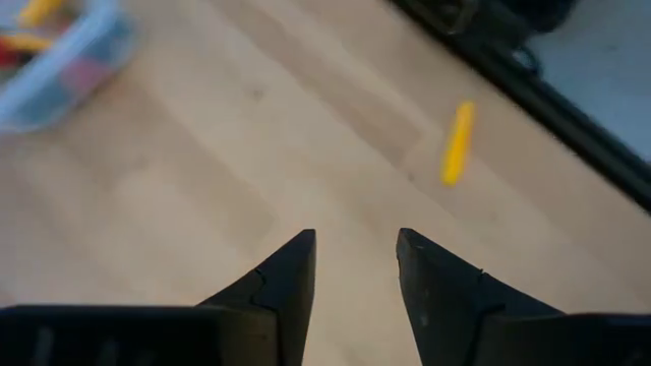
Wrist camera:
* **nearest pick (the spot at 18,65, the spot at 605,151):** the spot at 605,151
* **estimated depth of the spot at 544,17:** 10 in
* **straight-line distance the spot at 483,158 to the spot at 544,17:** 5 in
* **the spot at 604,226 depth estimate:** 10 in
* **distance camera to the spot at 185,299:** 12 in
